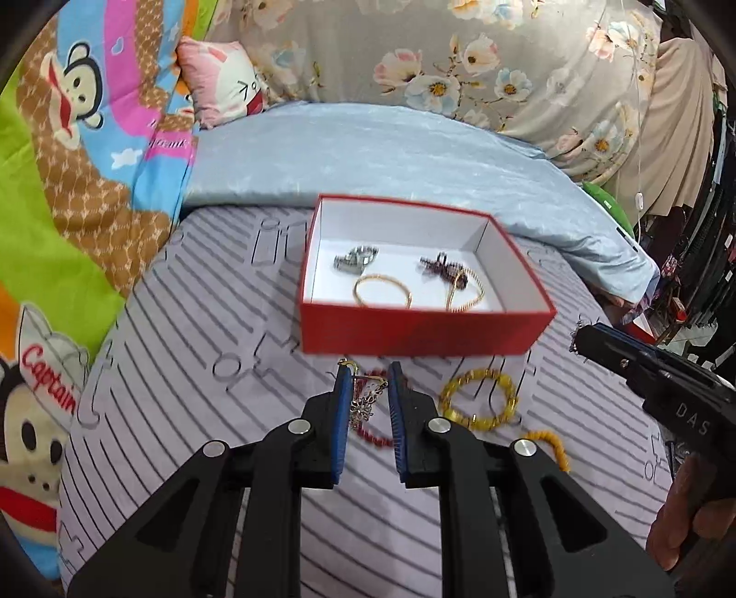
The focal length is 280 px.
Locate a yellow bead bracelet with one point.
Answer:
(478, 400)

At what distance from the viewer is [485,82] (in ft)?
2.674

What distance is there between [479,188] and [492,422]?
1.488 feet

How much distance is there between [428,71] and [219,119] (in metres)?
0.782

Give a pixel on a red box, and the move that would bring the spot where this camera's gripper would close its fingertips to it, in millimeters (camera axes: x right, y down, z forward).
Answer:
(427, 329), offset (47, -10, 88)

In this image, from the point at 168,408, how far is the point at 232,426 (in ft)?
0.198

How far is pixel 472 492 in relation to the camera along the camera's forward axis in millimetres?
52

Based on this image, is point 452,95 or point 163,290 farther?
point 452,95

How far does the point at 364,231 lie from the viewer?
0.358 meters

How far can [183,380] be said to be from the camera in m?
0.196

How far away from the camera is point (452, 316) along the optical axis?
0.208 m

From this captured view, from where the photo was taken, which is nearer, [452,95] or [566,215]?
[566,215]

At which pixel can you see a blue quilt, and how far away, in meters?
(391, 155), 0.554 meters

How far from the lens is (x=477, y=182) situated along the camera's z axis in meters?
0.529

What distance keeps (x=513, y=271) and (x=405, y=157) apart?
0.394m

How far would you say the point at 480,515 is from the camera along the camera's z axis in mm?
45

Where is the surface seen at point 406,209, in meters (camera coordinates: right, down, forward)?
(0.048, -0.111, 0.339)

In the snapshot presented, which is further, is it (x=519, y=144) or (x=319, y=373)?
(x=519, y=144)

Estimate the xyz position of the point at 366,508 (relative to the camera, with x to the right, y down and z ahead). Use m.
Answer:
(-0.001, 0.144, 0.156)

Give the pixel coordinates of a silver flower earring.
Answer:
[363, 405]

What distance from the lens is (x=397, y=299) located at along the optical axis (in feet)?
0.980

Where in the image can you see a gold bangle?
(381, 291)
